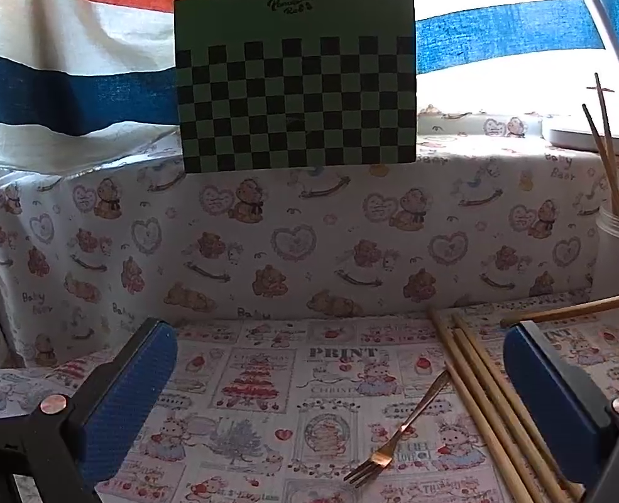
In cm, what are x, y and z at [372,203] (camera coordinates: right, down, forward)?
(5.1, -3.8, 30.5)

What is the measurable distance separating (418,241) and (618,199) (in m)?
0.178

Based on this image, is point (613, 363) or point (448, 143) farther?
point (448, 143)

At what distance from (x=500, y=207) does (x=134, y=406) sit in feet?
1.030

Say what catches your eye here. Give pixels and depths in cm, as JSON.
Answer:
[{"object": "patterned tablecloth", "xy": [239, 425], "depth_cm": 23.0}, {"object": "small fork", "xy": [396, 438], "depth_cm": 20.9}]

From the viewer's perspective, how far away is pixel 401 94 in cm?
24.9

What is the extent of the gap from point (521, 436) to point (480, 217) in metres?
0.188

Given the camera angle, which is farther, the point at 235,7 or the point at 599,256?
the point at 599,256

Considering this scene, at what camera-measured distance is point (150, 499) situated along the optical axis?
17.1cm

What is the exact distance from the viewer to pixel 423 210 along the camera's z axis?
12.06 inches

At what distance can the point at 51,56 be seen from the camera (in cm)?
27.3

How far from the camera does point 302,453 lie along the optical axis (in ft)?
0.685

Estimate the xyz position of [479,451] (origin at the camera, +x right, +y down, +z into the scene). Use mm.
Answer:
(97, 122, 192)

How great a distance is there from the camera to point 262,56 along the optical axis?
240 millimetres

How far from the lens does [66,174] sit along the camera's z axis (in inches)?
12.10

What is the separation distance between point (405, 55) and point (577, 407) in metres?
0.244

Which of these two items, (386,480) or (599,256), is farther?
(599,256)

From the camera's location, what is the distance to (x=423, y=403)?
0.768 ft
